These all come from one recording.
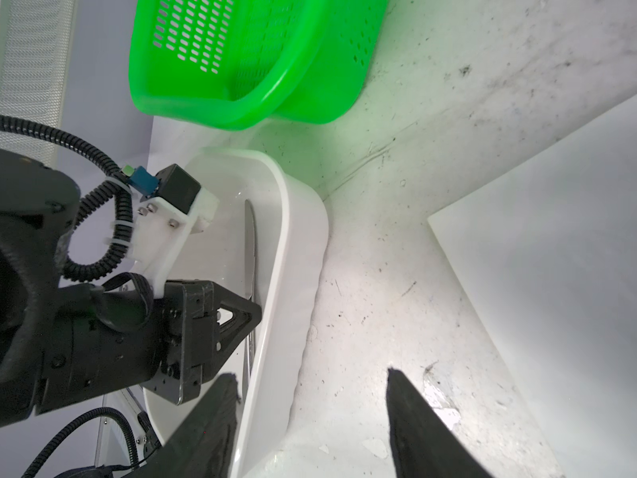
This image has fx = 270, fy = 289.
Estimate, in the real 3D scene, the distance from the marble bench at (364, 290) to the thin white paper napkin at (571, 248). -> roughly 114mm
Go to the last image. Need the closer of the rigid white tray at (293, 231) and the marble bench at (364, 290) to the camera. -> the rigid white tray
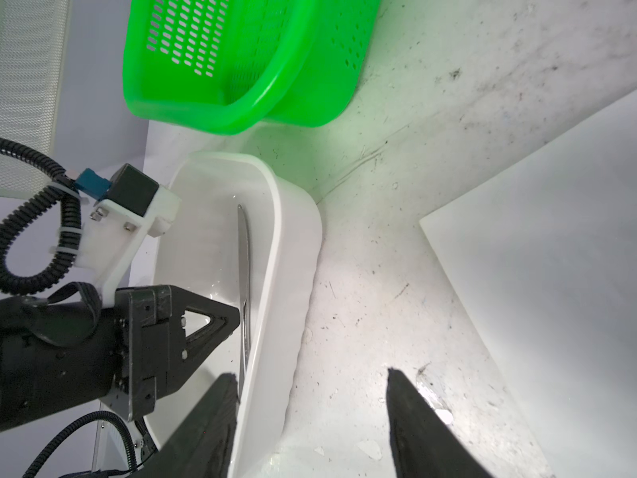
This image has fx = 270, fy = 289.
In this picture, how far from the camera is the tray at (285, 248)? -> roughly 168mm
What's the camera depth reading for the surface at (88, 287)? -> roughly 156mm
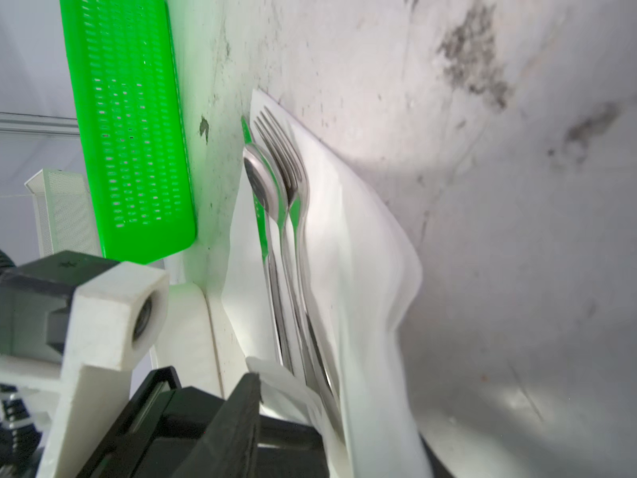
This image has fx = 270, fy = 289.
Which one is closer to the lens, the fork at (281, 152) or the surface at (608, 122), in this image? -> the surface at (608, 122)
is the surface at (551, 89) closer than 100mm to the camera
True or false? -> true
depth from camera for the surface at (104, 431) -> roughly 121mm
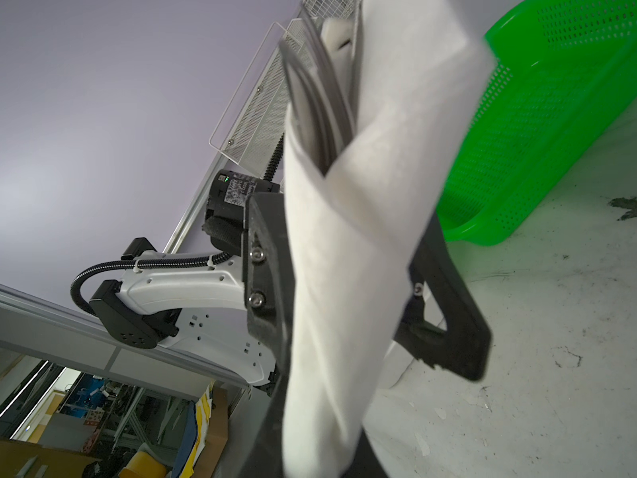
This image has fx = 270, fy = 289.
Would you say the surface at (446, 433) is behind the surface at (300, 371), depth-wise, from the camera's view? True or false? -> true
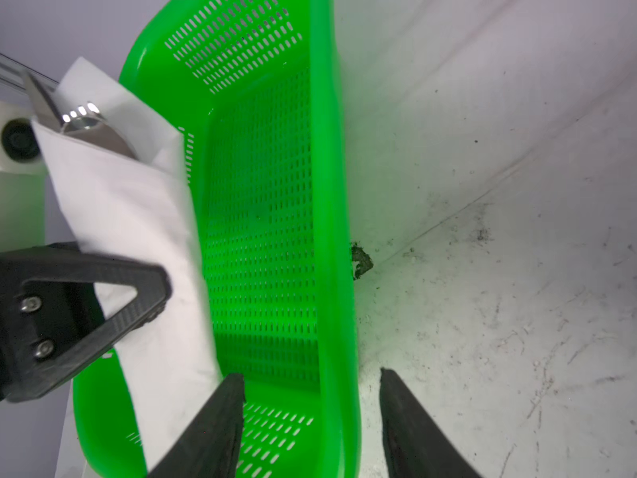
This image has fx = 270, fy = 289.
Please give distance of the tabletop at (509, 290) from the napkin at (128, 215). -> roughly 214mm
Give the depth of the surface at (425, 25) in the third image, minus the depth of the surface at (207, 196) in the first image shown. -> -132mm
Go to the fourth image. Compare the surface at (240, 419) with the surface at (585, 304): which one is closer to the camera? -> the surface at (585, 304)
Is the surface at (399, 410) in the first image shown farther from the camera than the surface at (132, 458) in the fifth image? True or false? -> false
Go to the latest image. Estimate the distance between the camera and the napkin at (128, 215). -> roughly 122mm
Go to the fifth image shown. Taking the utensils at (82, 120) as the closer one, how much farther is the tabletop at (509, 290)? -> roughly 40mm
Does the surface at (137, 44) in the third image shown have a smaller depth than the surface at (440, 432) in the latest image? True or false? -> false
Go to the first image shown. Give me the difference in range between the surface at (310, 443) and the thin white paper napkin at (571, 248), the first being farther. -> roughly 84mm
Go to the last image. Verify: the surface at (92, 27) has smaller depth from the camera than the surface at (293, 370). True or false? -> false
